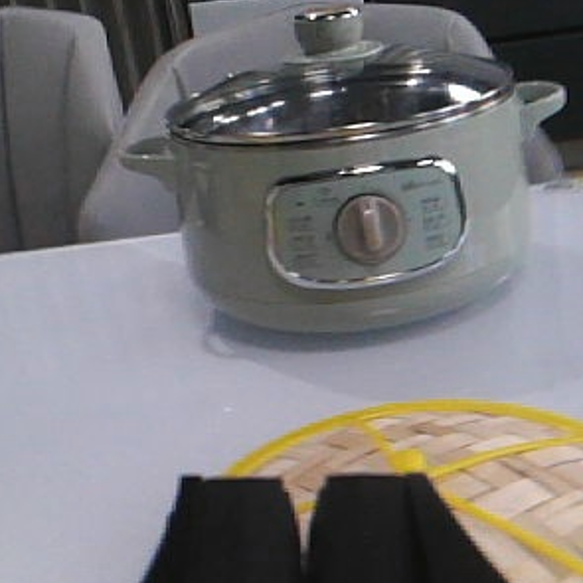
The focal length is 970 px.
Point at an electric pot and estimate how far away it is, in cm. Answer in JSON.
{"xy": [350, 184], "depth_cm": 56.4}
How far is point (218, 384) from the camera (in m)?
0.605
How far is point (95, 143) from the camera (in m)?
1.410
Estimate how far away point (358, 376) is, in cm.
58.7
